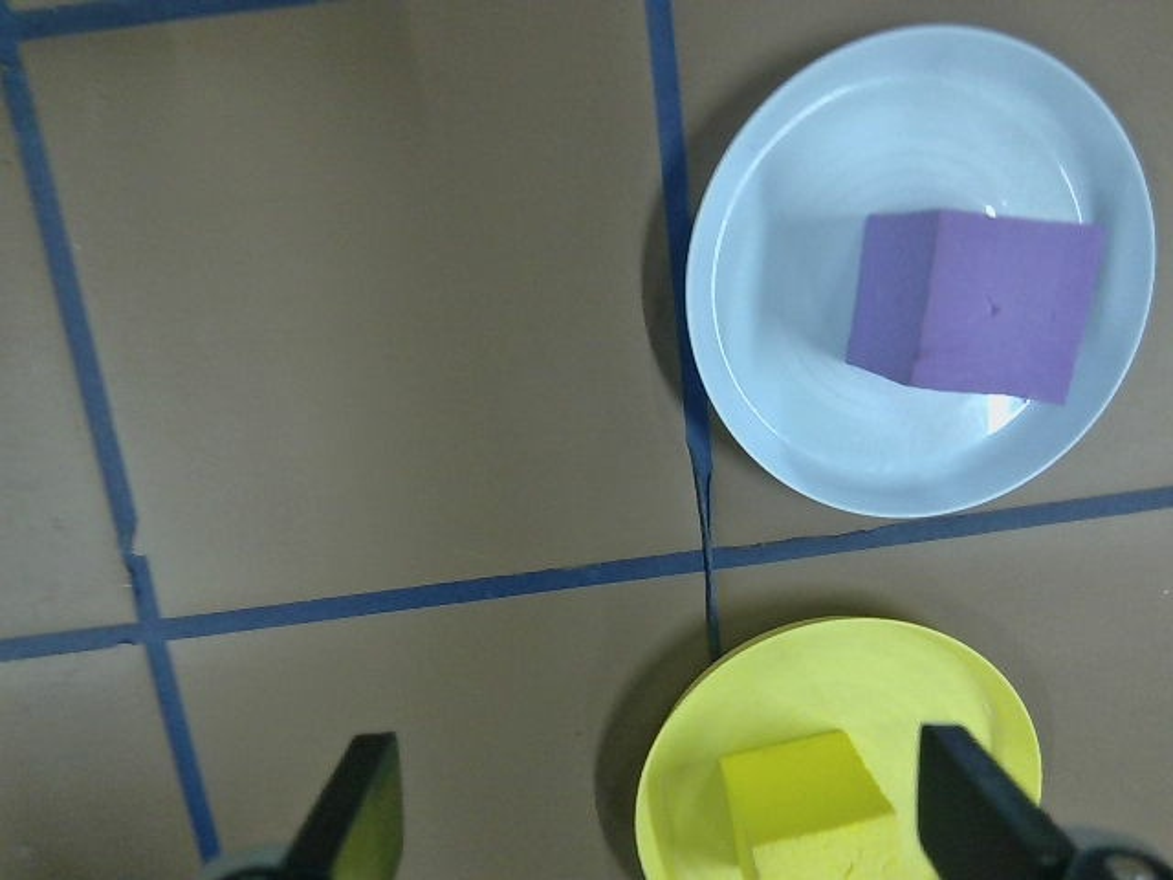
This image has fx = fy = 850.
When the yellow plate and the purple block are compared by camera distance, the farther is the yellow plate.
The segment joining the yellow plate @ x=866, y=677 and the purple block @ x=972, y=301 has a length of 18 centimeters.
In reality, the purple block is 8 centimeters wide.
